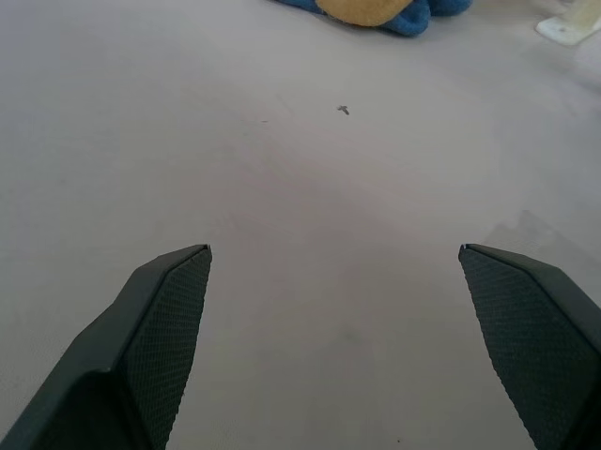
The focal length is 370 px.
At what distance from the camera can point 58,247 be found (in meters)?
0.121

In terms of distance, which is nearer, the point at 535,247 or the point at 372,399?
the point at 372,399

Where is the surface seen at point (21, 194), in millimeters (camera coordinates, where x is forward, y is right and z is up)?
(130, -100, 11)

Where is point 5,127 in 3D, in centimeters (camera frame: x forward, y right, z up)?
(14.6, -11.9, 4.0)

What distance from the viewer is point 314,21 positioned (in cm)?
28.3

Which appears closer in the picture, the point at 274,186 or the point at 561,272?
the point at 561,272

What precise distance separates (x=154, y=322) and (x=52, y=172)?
10.7 centimetres

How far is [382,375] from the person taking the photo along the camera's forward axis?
0.379 feet

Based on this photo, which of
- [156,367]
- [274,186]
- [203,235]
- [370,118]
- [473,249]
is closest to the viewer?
[156,367]

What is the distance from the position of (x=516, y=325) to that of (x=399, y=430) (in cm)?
5.0

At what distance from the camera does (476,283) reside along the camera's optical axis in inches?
3.73

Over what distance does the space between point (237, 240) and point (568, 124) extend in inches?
10.68

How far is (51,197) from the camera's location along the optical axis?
5.21 inches

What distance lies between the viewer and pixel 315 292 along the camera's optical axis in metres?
0.131

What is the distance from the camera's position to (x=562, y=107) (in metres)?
0.290

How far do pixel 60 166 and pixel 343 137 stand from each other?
0.129 meters

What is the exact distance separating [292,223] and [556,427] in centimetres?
10.5

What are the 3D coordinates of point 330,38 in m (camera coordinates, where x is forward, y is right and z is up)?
(0.270, 0.021, 0.138)

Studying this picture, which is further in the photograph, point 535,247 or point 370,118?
point 370,118

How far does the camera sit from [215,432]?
0.279ft

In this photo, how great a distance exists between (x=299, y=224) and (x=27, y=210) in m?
0.097

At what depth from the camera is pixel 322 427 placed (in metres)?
0.102

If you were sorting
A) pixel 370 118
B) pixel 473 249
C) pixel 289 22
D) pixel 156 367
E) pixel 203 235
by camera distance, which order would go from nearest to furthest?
pixel 156 367
pixel 473 249
pixel 203 235
pixel 370 118
pixel 289 22
